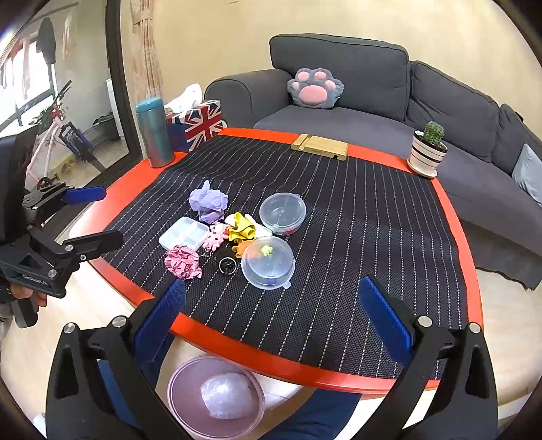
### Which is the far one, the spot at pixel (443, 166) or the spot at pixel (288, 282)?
It's the spot at pixel (443, 166).

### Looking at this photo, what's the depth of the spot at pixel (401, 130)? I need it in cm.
76.7 centimeters.

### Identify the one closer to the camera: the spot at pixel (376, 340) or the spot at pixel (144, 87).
Should be the spot at pixel (376, 340).

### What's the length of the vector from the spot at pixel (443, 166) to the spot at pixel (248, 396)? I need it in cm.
Approximately 96.5 centimeters.

